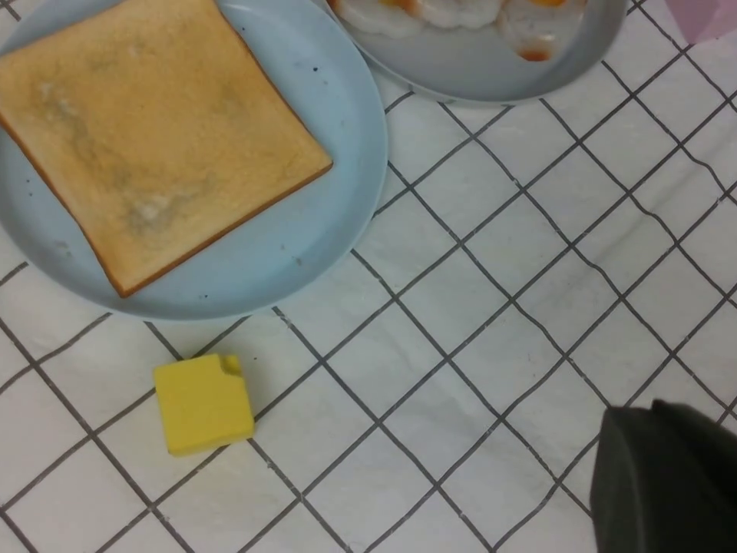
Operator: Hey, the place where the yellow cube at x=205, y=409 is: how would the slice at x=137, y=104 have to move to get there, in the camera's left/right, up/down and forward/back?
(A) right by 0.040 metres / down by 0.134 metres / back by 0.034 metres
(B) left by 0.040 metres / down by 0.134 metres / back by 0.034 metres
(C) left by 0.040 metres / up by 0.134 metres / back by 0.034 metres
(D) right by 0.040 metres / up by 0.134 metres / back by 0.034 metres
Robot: (A) right by 0.040 metres / down by 0.134 metres / back by 0.034 metres
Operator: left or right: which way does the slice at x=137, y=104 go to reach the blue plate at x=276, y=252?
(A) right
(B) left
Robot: (A) right
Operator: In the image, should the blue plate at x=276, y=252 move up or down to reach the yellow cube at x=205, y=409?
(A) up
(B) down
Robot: (B) down
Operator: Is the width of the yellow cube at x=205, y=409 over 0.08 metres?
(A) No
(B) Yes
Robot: (A) No
